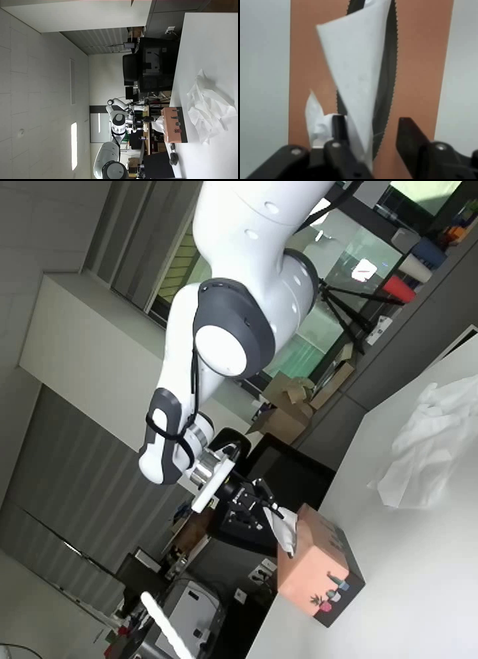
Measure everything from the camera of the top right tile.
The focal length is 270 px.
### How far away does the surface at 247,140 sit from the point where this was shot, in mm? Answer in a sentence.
The camera sees the surface at 247,140 at a depth of 328 mm.

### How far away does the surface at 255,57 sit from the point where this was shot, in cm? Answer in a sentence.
Along the camera's viewing axis, the surface at 255,57 is 31.2 cm out.

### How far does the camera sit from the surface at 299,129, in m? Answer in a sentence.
The surface at 299,129 appears at a camera distance of 0.202 m.

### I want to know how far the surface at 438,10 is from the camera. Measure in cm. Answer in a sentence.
The range from the camera to the surface at 438,10 is 20.2 cm.

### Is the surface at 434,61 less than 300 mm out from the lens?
Yep

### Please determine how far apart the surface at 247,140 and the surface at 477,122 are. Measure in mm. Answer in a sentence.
Measured point to point, the surface at 247,140 and the surface at 477,122 are 290 mm apart.

